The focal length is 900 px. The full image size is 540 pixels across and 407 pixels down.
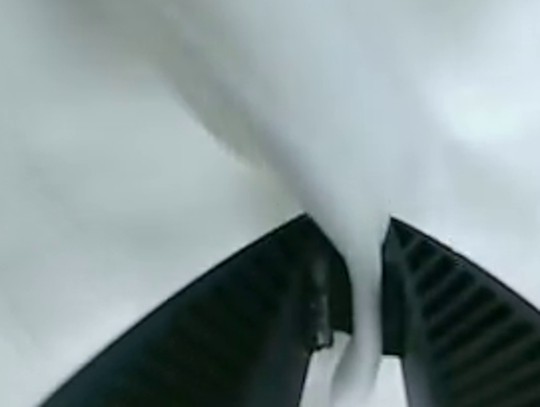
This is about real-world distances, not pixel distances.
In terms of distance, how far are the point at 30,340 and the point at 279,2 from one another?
69 millimetres

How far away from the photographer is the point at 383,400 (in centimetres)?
16.4

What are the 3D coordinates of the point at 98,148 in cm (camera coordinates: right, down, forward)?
(-2.6, -0.9, 14.6)

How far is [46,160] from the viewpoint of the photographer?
146 mm

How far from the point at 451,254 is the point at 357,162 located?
0.028m

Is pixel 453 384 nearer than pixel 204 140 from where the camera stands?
Yes

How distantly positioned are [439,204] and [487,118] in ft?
0.054

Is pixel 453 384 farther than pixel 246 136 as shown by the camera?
No

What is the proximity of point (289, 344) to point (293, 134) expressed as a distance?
38 millimetres

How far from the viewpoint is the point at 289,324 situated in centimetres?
11.4

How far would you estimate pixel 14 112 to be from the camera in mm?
143

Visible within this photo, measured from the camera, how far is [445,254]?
12.1cm

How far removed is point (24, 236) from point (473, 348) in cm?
7.9

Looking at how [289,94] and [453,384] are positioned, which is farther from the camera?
[289,94]

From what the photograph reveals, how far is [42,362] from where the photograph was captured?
0.160 metres

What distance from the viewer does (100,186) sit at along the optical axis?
0.485 feet

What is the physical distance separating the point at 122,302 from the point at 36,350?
1.6 centimetres

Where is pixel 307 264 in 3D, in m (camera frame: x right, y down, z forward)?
(0.005, 0.008, 0.123)

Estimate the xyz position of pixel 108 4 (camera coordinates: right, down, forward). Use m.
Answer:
(-0.024, -0.029, 0.136)

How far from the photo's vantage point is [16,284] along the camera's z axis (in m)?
0.154

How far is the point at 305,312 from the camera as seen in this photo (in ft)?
0.399
